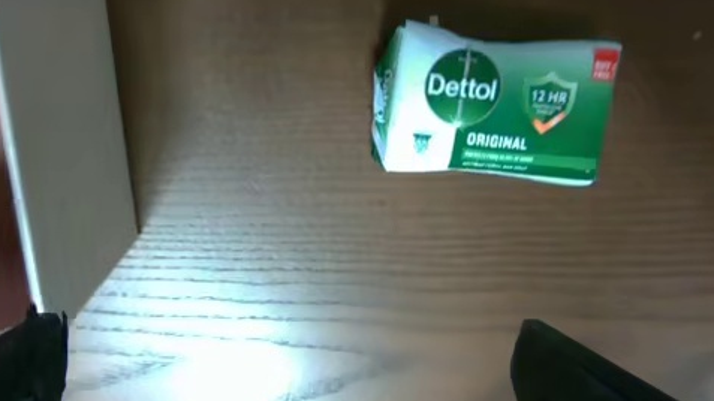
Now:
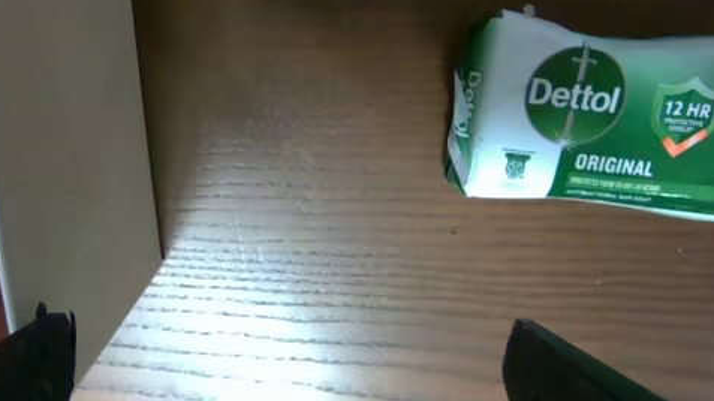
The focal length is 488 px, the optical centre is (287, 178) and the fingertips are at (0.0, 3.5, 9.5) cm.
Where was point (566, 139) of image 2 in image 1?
[458, 121]
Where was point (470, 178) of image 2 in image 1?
[387, 155]
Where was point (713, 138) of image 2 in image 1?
[570, 118]
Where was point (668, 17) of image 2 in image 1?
[542, 24]
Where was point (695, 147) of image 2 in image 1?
[557, 126]
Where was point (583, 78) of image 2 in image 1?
[467, 73]
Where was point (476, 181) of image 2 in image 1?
[391, 157]
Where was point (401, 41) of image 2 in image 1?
[333, 46]
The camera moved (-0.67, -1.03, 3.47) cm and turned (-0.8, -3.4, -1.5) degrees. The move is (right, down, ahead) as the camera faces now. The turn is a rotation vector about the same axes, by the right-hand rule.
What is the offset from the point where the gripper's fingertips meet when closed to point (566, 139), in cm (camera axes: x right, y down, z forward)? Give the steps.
Match in image 1: (458, 121)
Lens distortion: small
With the camera's turn undone = (458, 121) rotated by (0.8, 3.4, 1.5) degrees = (493, 118)
Parallax in x = 493 - 566 = -73 px
Pixels from centre = 493 - 287 = 206 px
Depth = (focal length · move right - pixels from centre · move ahead) / parallax = (488 · (-0.67) - 206 · 3.47) / (-73) = (-326.96 - 714.82) / (-73) = -1041.78 / (-73) = 14.3 cm
Right of the camera = (x - centre x) · depth / focal length = (566 - 287) · 14.3 / 488 = 8.2 cm
Down from the camera = (y - centre y) · depth / focal length = (139 - 178) · 14.3 / 488 = -1.1 cm
From the fingertips = (right, down, depth) - fingertips = (8.2, -1.1, 14.3) - (0.0, 3.5, 9.5) = (8.2, -4.6, 4.8) cm
Between the fingers? no
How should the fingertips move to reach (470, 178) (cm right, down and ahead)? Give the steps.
Match in image 1: (387, 155)
Lens distortion: small
With the camera's turn undone = (387, 155) rotated by (0.8, 3.4, 1.5) degrees = (418, 151)
Parallax in x = 418 - 470 = -52 px
Pixels from centre = 418 - 287 = 131 px
Depth = (focal length · move right - pixels from centre · move ahead) / parallax = (488 · (-0.67) - 131 · 3.47) / (-52) = (-326.96 - 454.57) / (-52) = -781.53 / (-52) = 15.0 cm
Right of the camera = (x - centre x) · depth / focal length = (470 - 287) · 15.0 / 488 = 5.6 cm
Down from the camera = (y - centre y) · depth / focal length = (178 - 178) · 15.0 / 488 = 0.0 cm
From the fingertips = (right, down, depth) - fingertips = (5.6, 0.0, 15.0) - (0.0, 3.5, 9.5) = (5.6, -3.5, 5.5) cm
Between the fingers? no
